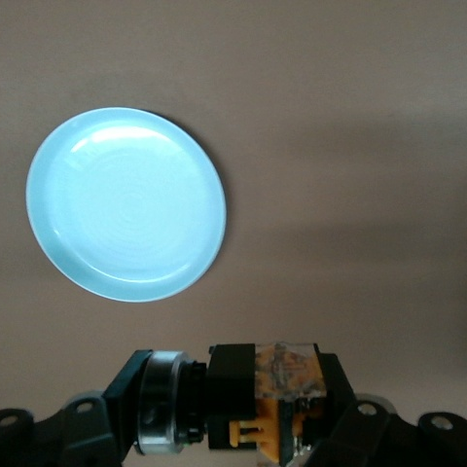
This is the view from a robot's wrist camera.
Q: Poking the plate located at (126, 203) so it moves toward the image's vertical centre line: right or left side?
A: Left.
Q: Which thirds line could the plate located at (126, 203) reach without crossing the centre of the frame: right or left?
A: Left.
